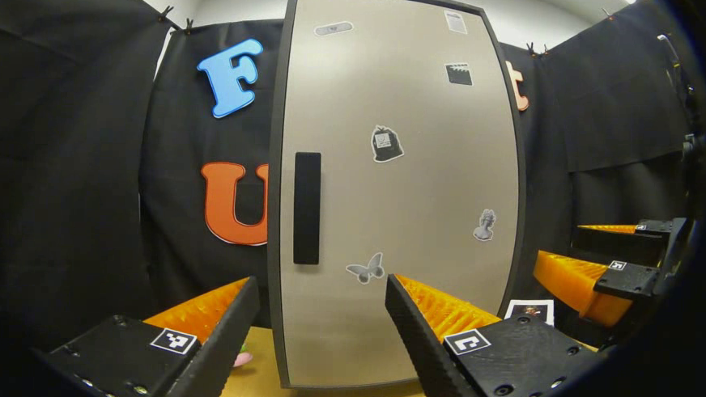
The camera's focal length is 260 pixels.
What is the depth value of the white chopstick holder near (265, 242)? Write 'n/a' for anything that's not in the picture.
n/a
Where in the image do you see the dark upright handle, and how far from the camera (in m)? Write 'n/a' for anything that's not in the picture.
(307, 207), 0.291 m
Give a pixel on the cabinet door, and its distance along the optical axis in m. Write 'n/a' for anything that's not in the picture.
(397, 196), 0.324 m
